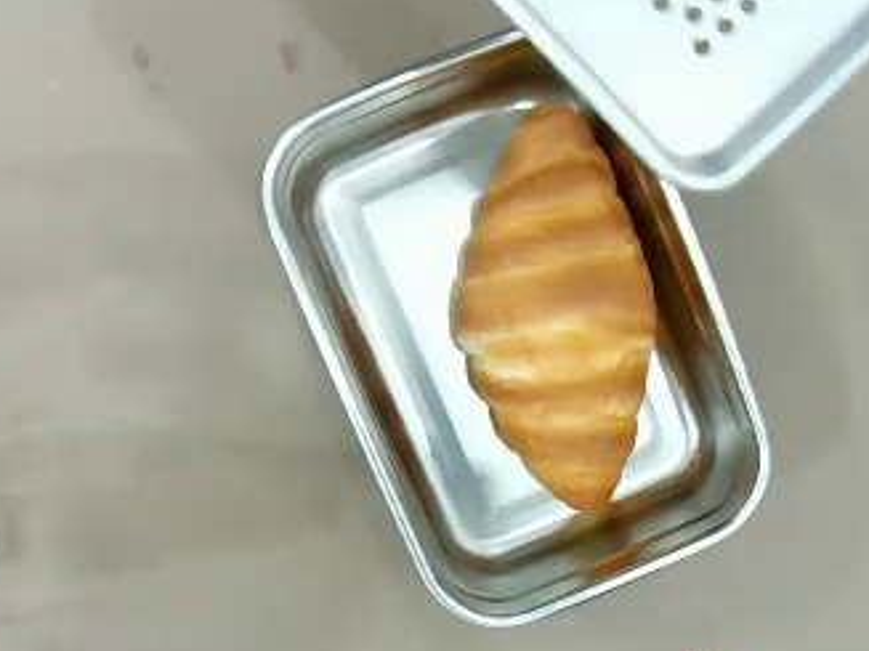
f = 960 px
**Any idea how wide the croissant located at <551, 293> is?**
Around 6.9 centimetres, I'd say.

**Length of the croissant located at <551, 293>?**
close to 12.1 centimetres

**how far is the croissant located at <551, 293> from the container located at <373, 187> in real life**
Around 8.4 centimetres, point to point.

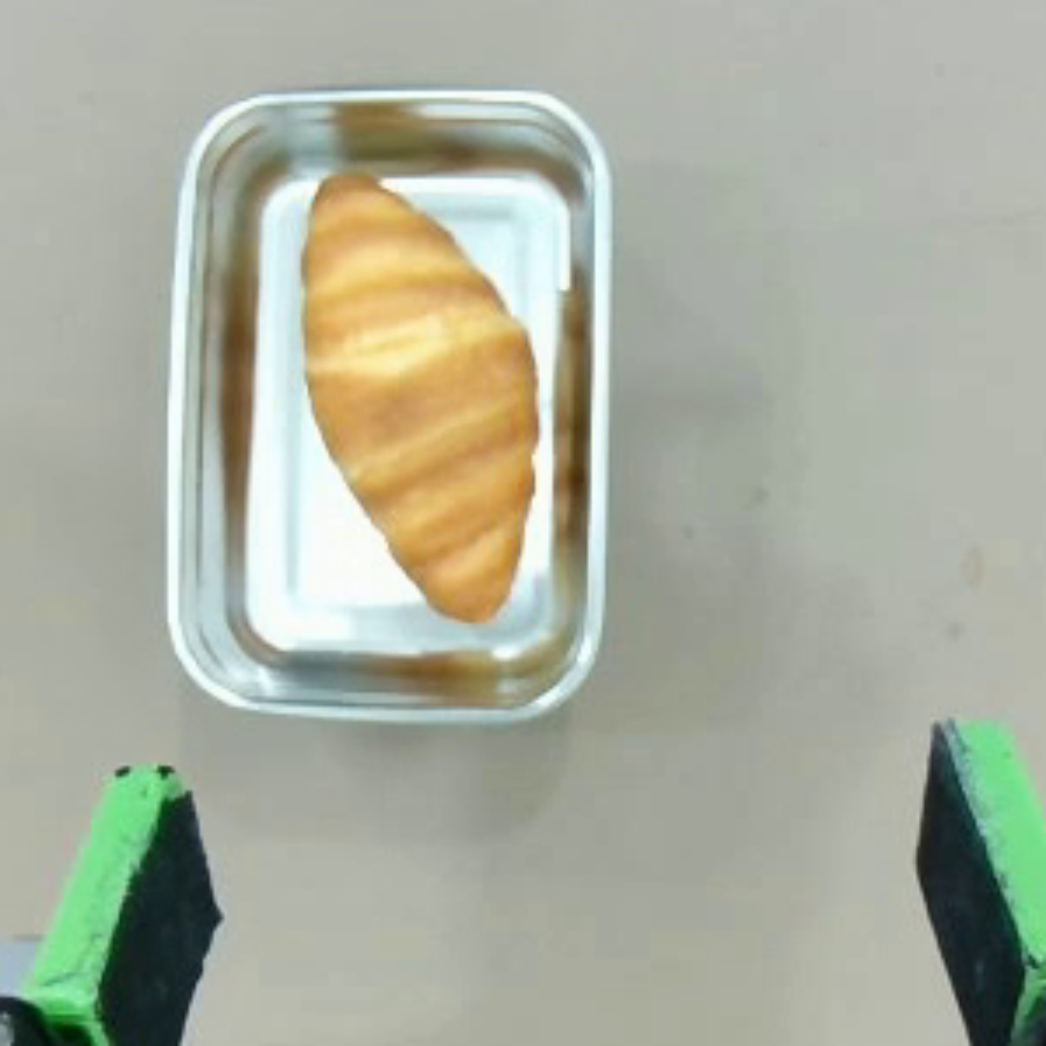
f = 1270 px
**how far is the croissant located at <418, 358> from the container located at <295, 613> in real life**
Around 10.5 centimetres, point to point.

